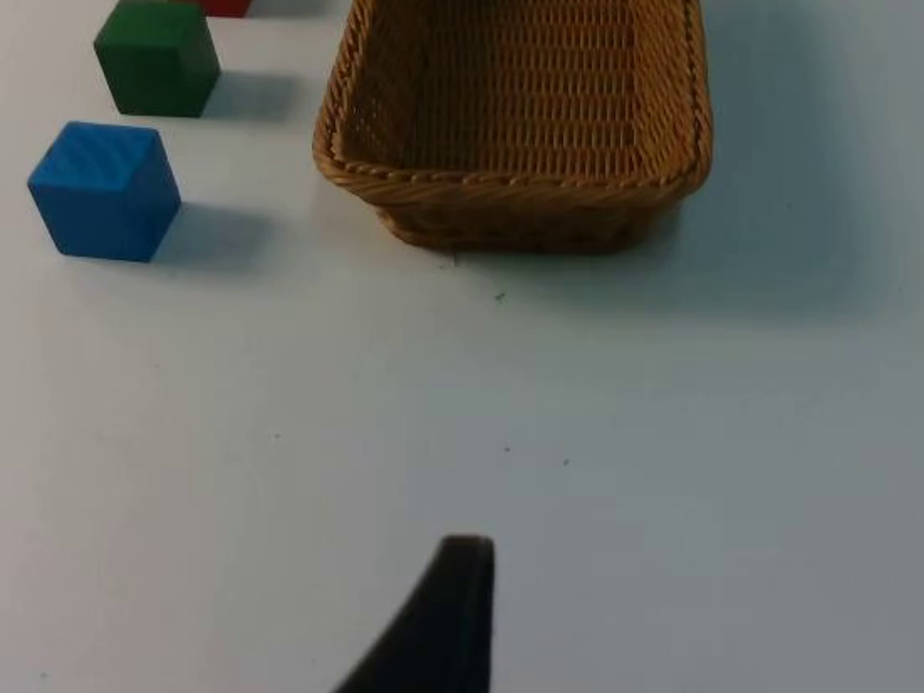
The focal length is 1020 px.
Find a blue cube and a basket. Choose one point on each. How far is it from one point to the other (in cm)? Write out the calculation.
Blue cube: pixel (103, 185), depth ≈ 50.1 cm
Basket: pixel (515, 106), depth ≈ 61.5 cm
Difference across the image ≈ 20.9 cm
Depth difference = 61.5 - 50.1 = 11.4 cm
Distance = √(difference across the image² + depth difference²) = √(20.9² + 11.4²) = 23.8 cm
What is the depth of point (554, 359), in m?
0.495
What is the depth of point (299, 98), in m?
0.629
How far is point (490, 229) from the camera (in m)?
0.521
